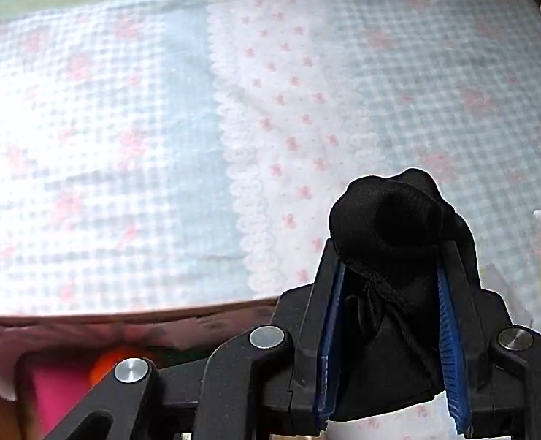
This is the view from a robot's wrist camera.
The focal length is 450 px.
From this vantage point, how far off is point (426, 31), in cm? Approximately 57.0 centimeters.
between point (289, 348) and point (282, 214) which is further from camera Point (282, 214).
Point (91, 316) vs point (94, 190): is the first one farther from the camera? No.
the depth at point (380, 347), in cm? Approximately 10.1 centimeters.
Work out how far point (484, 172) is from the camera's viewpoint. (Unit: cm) Approximately 47.4 centimeters.
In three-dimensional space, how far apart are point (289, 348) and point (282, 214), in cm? Approximately 39.3 centimeters.
